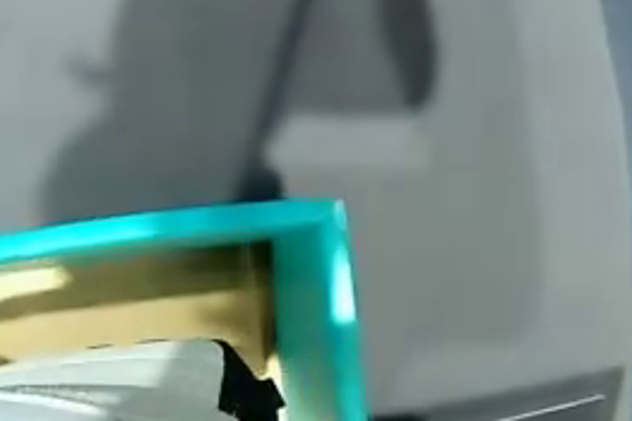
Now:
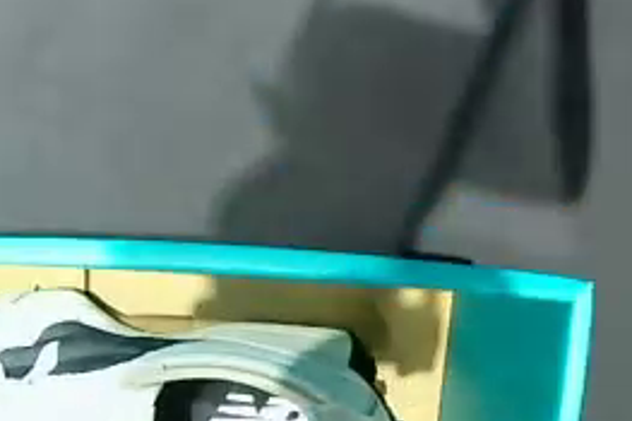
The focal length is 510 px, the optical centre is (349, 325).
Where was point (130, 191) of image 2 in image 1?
out of view
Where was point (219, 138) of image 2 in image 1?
[50, 122]
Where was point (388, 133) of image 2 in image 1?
[209, 82]
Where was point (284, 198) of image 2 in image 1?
[116, 166]
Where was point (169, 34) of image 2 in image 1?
out of view
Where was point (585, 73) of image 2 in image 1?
out of view
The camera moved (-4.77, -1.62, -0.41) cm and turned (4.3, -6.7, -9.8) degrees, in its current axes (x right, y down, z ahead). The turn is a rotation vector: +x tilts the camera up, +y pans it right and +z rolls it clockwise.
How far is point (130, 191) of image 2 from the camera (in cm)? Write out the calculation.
In image 1: out of view, so can't triangulate
Estimated depth ≈ 26.7 cm
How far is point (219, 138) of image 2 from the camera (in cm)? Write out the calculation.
In image 1: (50, 122)
Lens distortion: too large to triangulate
Estimated depth ≈ 26.9 cm
